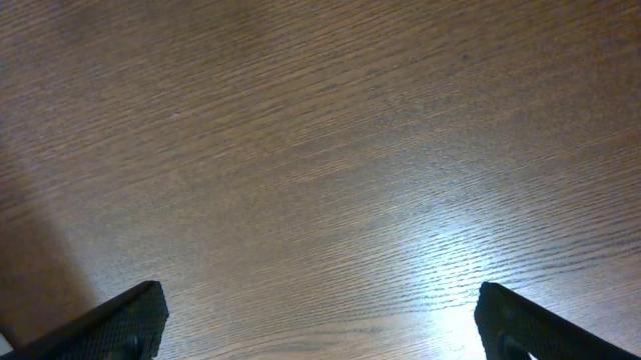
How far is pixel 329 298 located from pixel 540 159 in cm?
17.5

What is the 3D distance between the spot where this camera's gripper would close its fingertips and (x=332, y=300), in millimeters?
158

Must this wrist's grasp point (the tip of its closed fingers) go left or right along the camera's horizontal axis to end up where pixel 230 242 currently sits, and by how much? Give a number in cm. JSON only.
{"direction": "left", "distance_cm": 6.1}

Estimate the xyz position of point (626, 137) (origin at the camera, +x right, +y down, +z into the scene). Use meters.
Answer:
(0.201, -0.027, 0.210)

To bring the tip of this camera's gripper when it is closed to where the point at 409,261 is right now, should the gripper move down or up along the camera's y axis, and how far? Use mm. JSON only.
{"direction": "down", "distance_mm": 25}

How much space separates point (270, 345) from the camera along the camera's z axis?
253 millimetres

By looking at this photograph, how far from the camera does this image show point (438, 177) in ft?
0.71

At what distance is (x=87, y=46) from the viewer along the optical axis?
7.51 inches

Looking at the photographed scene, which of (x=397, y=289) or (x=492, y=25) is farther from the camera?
(x=397, y=289)

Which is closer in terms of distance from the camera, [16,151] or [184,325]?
[16,151]

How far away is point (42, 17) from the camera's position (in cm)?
18.6

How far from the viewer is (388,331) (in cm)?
25.0

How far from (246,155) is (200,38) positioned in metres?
0.07

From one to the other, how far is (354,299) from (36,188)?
0.23 m

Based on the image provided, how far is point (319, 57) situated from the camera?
0.19 metres

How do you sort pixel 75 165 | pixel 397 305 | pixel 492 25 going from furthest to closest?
pixel 397 305, pixel 75 165, pixel 492 25

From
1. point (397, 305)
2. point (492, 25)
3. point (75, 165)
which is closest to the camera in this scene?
point (492, 25)

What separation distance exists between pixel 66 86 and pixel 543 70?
0.959 feet

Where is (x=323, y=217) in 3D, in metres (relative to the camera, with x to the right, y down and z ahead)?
(0.004, 0.027, 0.223)

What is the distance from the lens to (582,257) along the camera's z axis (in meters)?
0.23

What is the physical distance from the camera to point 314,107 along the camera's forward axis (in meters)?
0.20

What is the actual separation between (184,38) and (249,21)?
0.04 metres

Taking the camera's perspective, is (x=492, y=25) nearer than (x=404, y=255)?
Yes

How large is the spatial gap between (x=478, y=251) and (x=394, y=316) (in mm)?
79

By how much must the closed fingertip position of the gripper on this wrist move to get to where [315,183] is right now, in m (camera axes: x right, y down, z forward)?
(-0.001, -0.032, 0.121)

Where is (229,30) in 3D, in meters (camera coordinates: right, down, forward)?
(-0.051, -0.087, 0.189)

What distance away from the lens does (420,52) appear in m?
0.19
